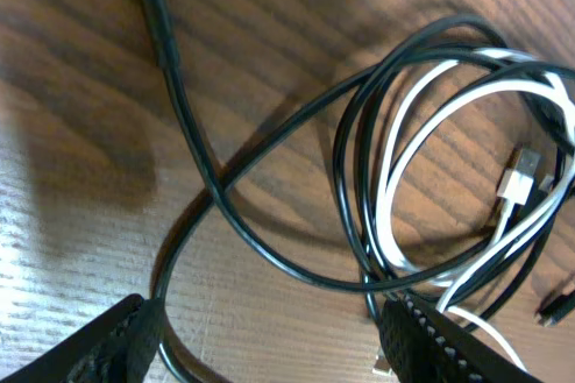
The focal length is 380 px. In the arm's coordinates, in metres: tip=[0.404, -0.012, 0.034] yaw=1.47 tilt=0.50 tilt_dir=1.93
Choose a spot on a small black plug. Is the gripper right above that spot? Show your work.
Small black plug: at (553, 311)
Spot straight below the gripper: (217, 251)
Error right in the image ≈ 0.218 m
Error up in the image ≈ -0.080 m
Image right, in the arm's axes = (cos(yaw), sin(yaw)) = (cos(1.47), sin(1.47)) = (0.101, 0.995)
Image up, in the arm's axes = (-sin(yaw), cos(yaw)) = (-0.995, 0.101)
Move = error right × image right + error up × image up = 0.218 × (0.101, 0.995) + (-0.080) × (-0.995, 0.101) = (0.102, 0.209) m
New position = tip + move = (0.404, -0.012) + (0.102, 0.209) = (0.506, 0.197) m
Length of the move = √(0.102² + 0.209²) = 0.233 m
Lined up (within 0.02 m)? 0.233 ≥ 0.02, so no
